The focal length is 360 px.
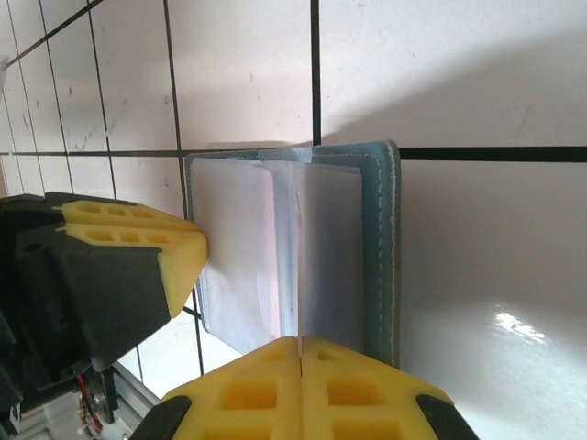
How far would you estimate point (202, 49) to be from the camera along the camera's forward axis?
17.6cm

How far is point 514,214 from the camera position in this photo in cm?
9.9

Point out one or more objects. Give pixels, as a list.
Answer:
- thin sheet (300,276)

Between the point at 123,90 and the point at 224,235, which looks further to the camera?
the point at 123,90

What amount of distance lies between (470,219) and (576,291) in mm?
31

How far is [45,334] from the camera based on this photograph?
13.8 centimetres

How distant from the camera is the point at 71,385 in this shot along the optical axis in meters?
0.41

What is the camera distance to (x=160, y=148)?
221mm

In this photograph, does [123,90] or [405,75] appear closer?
[405,75]

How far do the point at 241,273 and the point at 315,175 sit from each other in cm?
6.7

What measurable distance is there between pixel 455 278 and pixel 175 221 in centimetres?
13.2

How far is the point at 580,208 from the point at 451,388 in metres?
0.07

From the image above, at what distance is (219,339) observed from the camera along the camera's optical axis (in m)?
0.20

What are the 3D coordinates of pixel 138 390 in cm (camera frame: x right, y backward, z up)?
(-14.2, -32.8, -15.2)

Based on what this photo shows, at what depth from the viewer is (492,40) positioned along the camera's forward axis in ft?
0.31

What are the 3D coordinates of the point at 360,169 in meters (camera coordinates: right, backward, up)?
(0.022, -0.120, 0.018)

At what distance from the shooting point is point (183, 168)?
0.21m

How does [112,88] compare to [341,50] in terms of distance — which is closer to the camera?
[341,50]
